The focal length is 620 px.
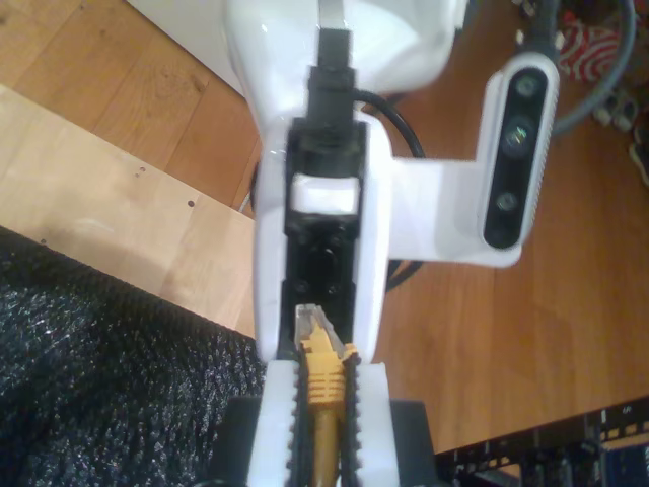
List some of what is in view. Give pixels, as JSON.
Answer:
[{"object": "boot", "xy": [322, 380]}]

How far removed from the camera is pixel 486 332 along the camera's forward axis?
2.125 m

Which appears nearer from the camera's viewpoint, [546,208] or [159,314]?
[159,314]

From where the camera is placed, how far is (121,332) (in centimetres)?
50.2

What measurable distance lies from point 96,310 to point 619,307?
264.2cm

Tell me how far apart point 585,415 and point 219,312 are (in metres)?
0.373

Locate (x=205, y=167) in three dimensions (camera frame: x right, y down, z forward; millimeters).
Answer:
(-358, -207, 1747)

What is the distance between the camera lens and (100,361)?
48.5cm

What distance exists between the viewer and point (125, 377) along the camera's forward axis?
491 millimetres

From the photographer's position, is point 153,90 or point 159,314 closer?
point 159,314

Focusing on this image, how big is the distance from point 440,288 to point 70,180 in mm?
1596

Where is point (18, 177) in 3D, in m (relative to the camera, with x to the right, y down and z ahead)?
(-0.305, -0.062, 0.606)

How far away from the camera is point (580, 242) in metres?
2.745

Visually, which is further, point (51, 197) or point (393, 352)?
point (393, 352)

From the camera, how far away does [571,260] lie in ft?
8.653

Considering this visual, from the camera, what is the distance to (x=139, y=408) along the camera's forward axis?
1.602 feet

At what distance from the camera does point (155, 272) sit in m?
0.646

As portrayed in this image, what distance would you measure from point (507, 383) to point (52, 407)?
184.6cm
